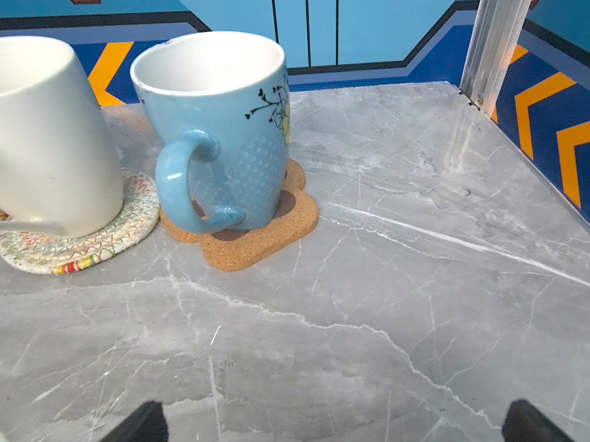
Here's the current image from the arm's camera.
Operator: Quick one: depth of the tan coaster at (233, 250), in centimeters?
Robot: 23.2 centimeters
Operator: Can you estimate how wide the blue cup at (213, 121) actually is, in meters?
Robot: 0.069 meters
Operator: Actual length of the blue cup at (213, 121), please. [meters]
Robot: 0.116 meters
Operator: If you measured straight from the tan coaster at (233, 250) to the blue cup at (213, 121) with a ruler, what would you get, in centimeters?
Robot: 9.2 centimeters
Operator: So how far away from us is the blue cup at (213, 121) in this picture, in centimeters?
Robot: 16.7 centimeters
